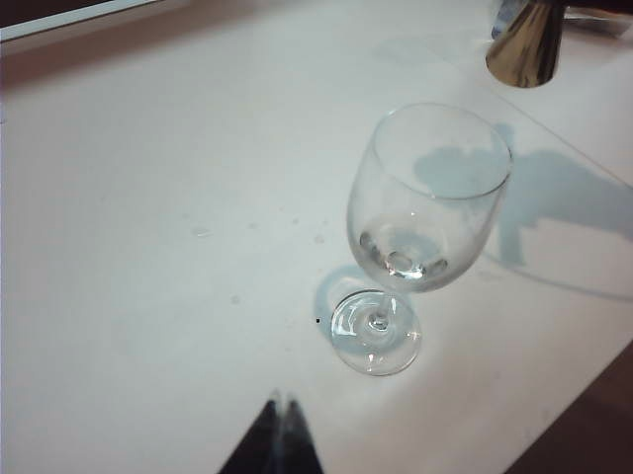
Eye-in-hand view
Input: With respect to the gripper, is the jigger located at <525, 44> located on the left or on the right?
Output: Right, judging by the image.
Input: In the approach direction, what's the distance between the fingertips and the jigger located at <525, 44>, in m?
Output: Still 0.28 meters.
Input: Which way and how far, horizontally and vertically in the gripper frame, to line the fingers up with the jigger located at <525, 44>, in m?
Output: It's 0.15 meters to the right and 0.04 meters up.
